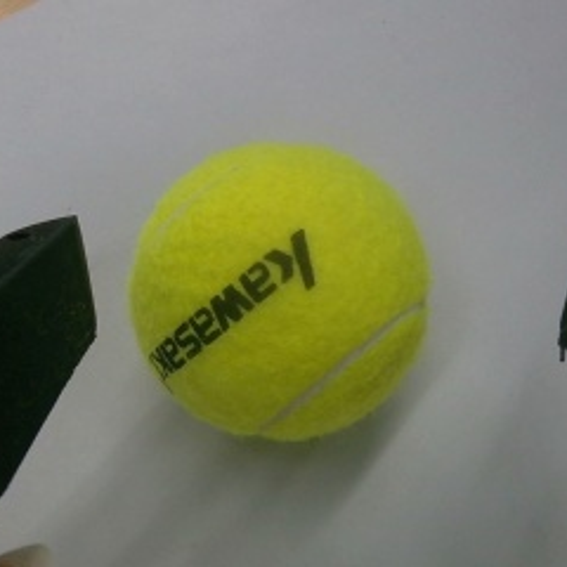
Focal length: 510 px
width across the yellow tennis ball - 5.9 cm
